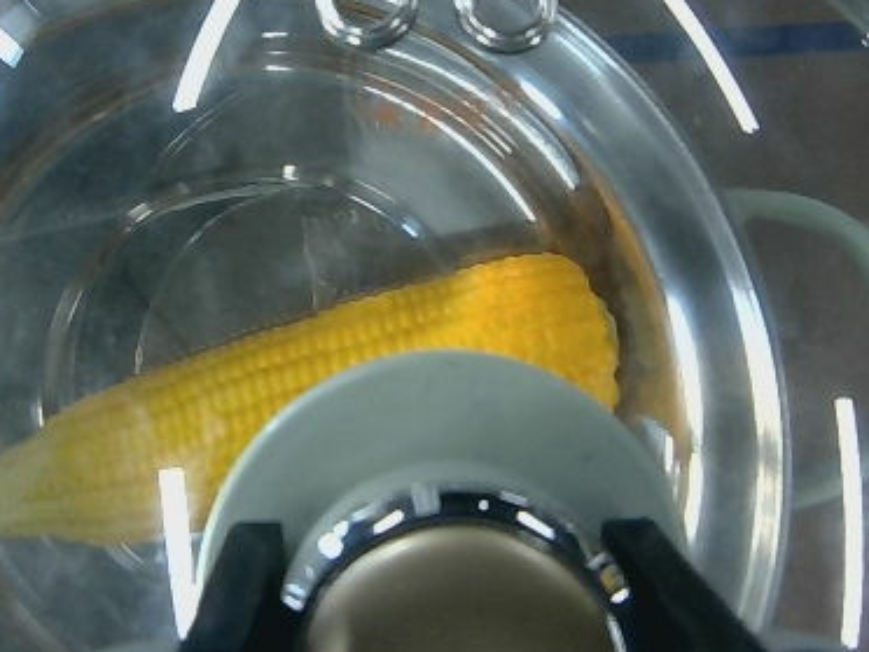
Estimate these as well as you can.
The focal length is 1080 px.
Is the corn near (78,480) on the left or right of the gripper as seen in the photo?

Hmm, left.

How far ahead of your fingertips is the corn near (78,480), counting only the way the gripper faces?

Something like 6.7 centimetres.

